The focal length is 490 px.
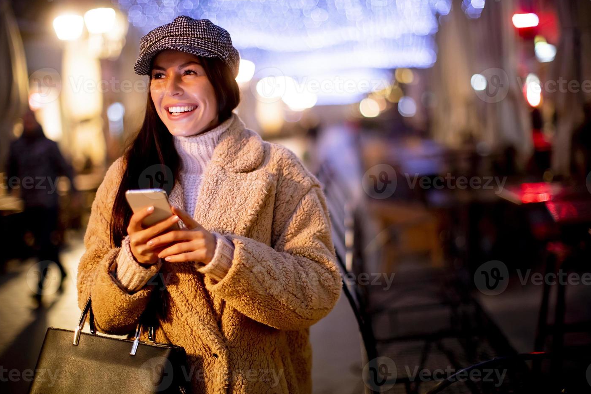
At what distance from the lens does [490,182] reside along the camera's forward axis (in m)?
6.64

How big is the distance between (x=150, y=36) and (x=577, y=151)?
179 inches

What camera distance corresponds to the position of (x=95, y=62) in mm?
11694

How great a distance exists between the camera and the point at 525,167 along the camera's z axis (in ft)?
22.7

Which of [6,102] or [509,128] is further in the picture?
[509,128]

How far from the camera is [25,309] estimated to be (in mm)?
5251

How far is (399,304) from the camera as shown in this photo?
16.0ft

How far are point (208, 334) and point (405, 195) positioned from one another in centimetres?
720

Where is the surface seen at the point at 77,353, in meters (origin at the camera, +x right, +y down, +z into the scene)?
(-0.65, 0.47, 1.46)

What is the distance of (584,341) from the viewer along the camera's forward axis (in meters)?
3.45

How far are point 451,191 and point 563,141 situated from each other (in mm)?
2245

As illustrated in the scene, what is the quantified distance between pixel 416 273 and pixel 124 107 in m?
6.83

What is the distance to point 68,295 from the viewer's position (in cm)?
567

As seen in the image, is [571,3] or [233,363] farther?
[571,3]

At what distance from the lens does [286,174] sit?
171 cm

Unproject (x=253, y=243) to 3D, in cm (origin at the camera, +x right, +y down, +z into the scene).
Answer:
(-13, 14, 147)

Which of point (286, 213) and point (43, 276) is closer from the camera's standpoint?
point (286, 213)

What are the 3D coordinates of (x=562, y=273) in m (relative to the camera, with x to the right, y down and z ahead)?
(1.45, 0.41, 2.65)

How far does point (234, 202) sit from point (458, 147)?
840 cm

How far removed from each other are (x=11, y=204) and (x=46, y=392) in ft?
19.2

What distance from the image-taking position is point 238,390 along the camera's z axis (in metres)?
1.51

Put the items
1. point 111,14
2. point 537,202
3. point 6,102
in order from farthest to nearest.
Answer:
1. point 111,14
2. point 6,102
3. point 537,202

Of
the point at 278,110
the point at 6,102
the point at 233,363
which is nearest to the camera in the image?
the point at 233,363
